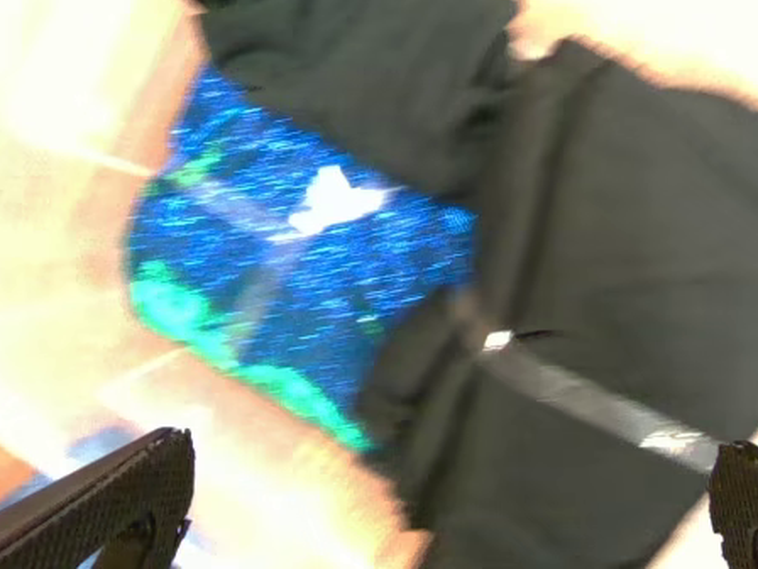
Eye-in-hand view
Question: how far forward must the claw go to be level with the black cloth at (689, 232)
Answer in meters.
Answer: 0.140

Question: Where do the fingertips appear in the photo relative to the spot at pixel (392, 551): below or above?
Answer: above

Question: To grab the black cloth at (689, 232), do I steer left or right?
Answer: right

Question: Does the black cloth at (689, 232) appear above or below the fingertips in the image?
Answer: above

